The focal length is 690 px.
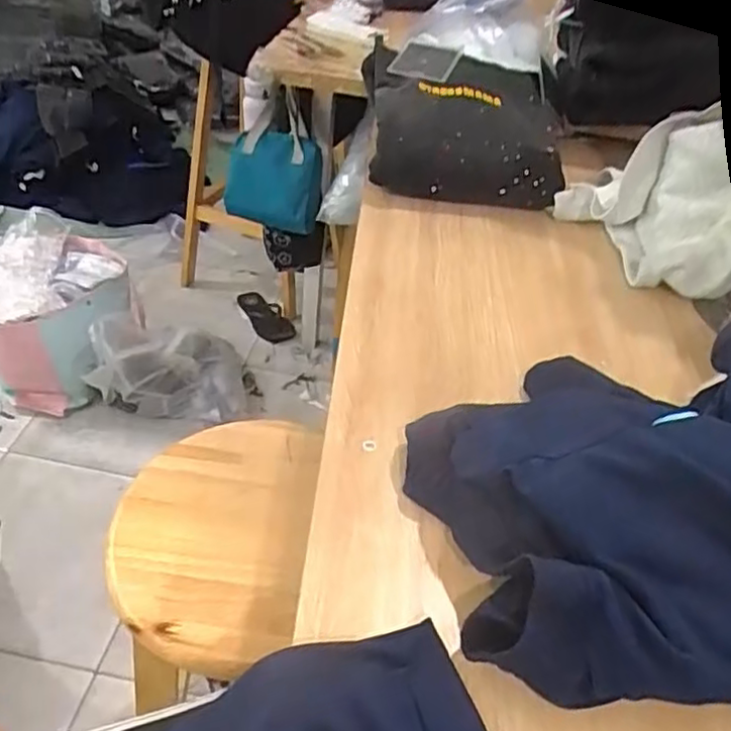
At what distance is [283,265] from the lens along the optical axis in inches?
61.10

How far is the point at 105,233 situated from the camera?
7.243 feet

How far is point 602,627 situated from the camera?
41.5cm

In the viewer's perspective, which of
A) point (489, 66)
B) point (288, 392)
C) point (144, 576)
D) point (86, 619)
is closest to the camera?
point (144, 576)

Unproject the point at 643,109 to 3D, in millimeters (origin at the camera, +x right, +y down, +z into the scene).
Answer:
(451, -415, 1112)

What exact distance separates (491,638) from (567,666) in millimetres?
48

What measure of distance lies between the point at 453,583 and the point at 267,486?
0.977 feet

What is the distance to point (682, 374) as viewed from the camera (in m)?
0.708

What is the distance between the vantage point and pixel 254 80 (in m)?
1.225

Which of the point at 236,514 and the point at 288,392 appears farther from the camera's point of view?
the point at 288,392

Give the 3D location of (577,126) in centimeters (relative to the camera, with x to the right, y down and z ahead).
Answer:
(34.1, -38.5, 110.6)

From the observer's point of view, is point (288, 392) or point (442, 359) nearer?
point (442, 359)

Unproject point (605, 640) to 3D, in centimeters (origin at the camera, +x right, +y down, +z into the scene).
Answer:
(14.5, 16.6, 41.5)

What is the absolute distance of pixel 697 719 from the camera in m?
0.432

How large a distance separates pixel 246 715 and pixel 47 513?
3.857 feet

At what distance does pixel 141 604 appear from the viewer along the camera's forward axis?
620 millimetres

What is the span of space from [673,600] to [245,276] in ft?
5.895

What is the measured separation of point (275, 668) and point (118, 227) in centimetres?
202.8

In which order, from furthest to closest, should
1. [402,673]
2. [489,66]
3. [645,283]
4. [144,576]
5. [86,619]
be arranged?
1. [86,619]
2. [489,66]
3. [645,283]
4. [144,576]
5. [402,673]

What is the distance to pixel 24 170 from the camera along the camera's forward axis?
2115 mm

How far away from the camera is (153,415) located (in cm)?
159.0

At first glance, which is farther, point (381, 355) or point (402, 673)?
point (381, 355)

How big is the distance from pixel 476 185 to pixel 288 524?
1.613ft
